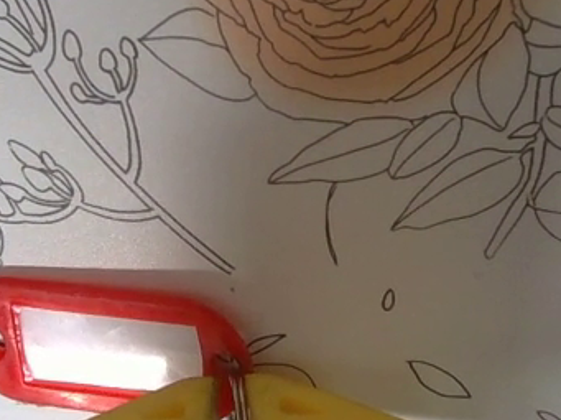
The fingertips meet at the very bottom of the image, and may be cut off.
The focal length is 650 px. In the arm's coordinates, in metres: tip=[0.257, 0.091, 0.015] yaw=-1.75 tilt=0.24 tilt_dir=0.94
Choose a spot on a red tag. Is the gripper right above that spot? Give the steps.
Red tag: at (104, 341)
Spot straight below the gripper: (239, 377)
Error right in the image ≈ -0.021 m
Error up in the image ≈ 0.005 m
Image right, in the arm's axes = (cos(yaw), sin(yaw)) = (cos(-1.75), sin(-1.75)) = (-0.178, -0.984)
Image up, in the arm's axes = (-sin(yaw), cos(yaw)) = (0.984, -0.178)
Move = error right × image right + error up × image up = -0.021 × (-0.178, -0.984) + 0.005 × (0.984, -0.178) = (0.009, 0.020) m
Target = tip + move = (0.257, 0.091) + (0.009, 0.020) = (0.266, 0.111) m
Length of the move = √(0.009² + 0.020²) = 0.022 m
Lined up (within 0.02 m)? 0.022 ≥ 0.02, so no
